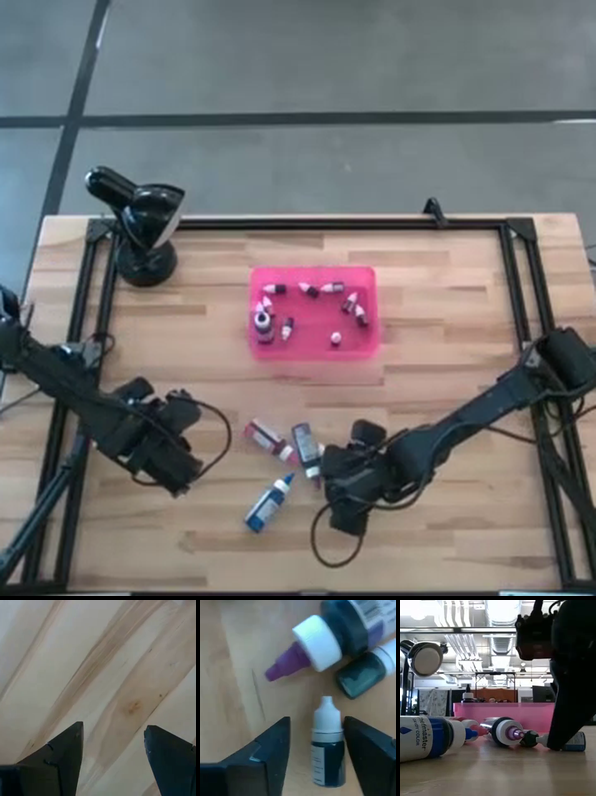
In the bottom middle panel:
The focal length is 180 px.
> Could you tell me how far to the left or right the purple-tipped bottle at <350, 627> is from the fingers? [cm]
right 1.0 centimeters
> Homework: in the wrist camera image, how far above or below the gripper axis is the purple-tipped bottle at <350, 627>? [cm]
up 5.6 centimeters
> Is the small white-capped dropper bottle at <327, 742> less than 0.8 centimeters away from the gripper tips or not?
no
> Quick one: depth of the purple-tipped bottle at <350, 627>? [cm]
8.2 centimeters
